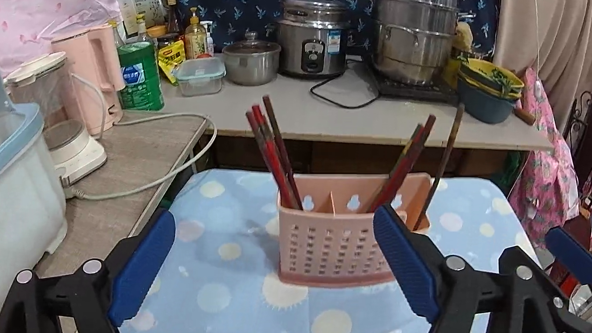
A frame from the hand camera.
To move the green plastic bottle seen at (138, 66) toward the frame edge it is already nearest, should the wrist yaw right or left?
Right
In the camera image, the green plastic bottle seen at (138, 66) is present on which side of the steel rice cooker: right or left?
Left
